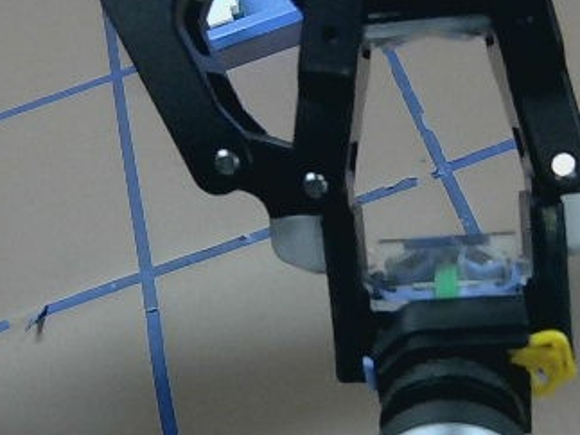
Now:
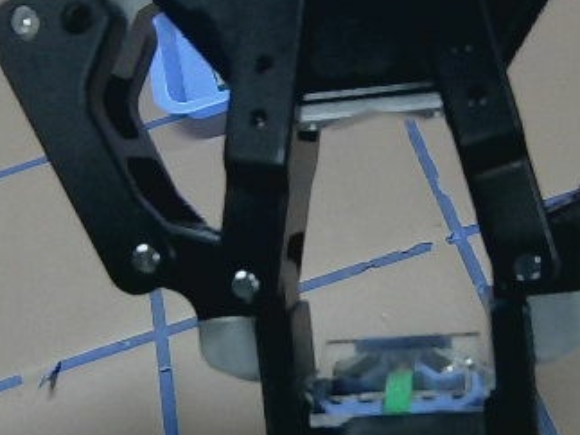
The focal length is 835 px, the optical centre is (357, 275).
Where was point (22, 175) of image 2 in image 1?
[3, 123]
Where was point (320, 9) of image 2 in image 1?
moved
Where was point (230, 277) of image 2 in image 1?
moved
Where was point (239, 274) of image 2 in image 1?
moved
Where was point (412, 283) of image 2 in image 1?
[398, 218]
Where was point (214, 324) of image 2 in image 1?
moved
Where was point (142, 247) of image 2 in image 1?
moved
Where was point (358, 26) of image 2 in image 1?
moved
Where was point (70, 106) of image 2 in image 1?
moved
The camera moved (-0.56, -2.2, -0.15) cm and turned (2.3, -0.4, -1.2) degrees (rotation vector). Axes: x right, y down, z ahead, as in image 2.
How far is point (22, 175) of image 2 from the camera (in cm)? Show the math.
In image 1: (3, 123)
Lens distortion: small
Corrected for the turn = (3, 123) rotated by (-2.3, 0.4, 1.2) degrees = (15, 151)
Shift in y = 151 − 175 = -24 px
Pixels from centre = 151 − 275 = -124 px
Depth = (focal length × move down − pixels from centre × move ahead) ÷ shift = (835 × (-2.2) − (-124) × (-0.15)) ÷ (-24) = (-1837 − 18.6) ÷ (-24) = -1855.6 ÷ (-24) = 77.3 cm
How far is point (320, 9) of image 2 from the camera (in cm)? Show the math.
In image 1: it moved, so can't triangulate
Estimated depth ≈ 14.9 cm
